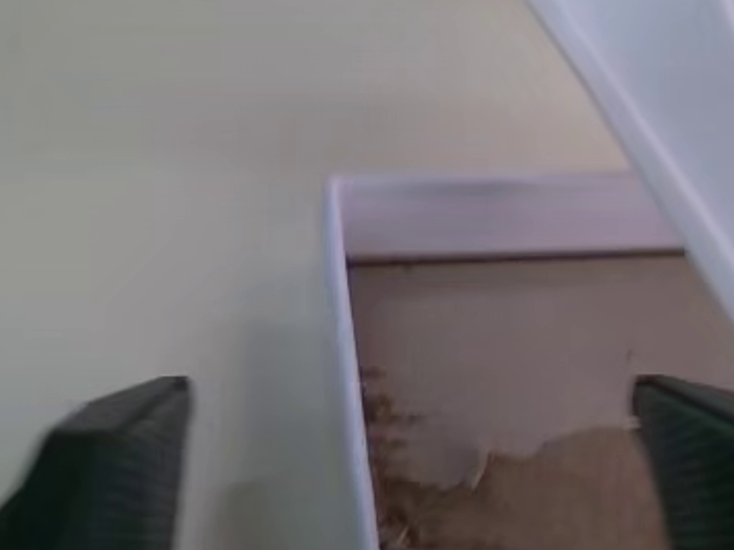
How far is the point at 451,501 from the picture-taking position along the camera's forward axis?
0.12 m

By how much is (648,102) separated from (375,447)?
0.06m

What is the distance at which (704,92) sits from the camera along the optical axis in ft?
0.37

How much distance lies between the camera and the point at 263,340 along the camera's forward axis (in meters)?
0.14

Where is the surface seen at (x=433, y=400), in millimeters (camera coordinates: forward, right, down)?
(131, 11, 20)

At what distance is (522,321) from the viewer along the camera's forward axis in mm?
142

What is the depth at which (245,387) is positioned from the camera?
0.13m

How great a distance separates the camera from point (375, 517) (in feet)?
0.39

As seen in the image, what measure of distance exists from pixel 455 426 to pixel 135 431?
0.06 metres

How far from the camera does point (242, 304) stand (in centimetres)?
14.2

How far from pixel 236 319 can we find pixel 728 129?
81 mm

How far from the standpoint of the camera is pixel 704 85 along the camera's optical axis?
0.371ft

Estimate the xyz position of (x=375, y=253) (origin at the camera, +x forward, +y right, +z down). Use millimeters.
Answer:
(143, 1, -4)

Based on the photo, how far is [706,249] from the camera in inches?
4.12

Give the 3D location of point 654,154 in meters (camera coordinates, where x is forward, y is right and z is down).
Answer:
(0.113, 0.039, -0.016)
